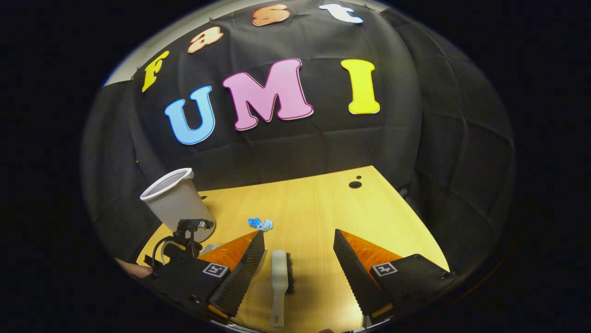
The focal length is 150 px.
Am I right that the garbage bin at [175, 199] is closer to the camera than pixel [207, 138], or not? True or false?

True

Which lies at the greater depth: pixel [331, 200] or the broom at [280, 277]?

Pixel [331, 200]

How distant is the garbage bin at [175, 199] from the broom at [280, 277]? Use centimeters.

34.9 centimetres

